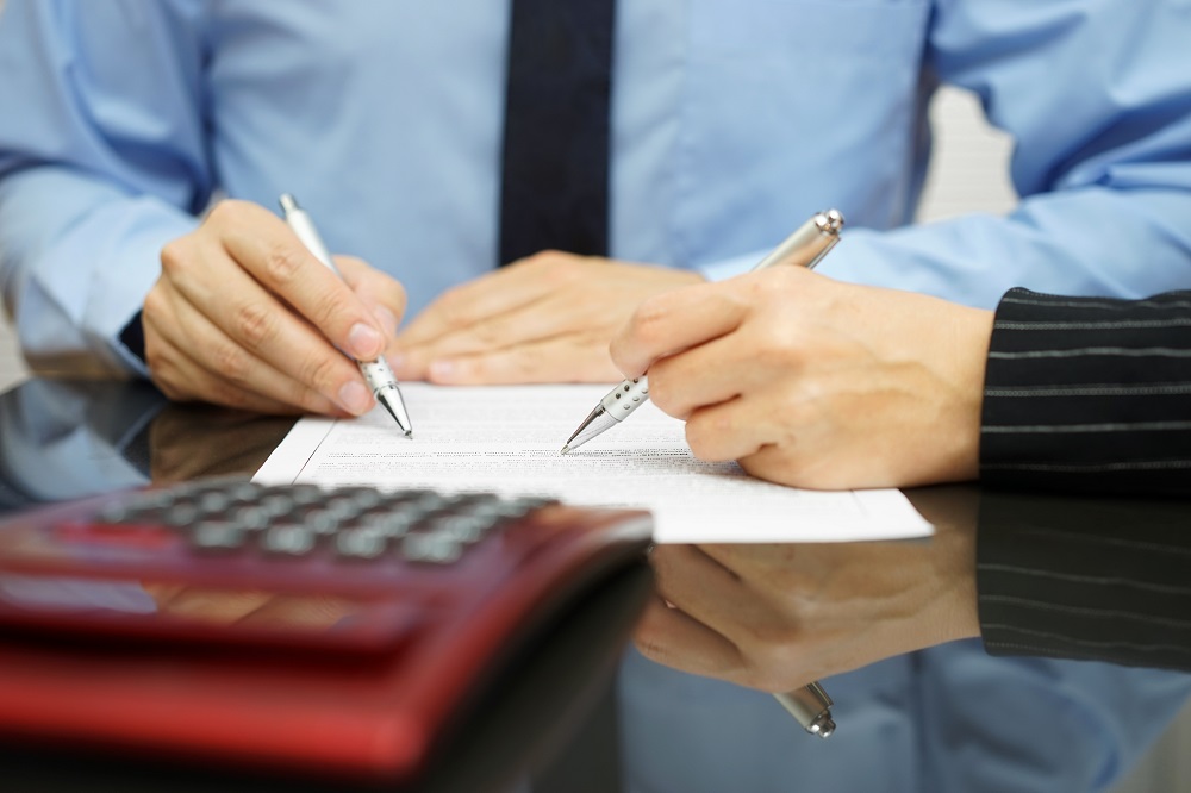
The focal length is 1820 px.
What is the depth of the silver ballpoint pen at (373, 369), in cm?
70.5
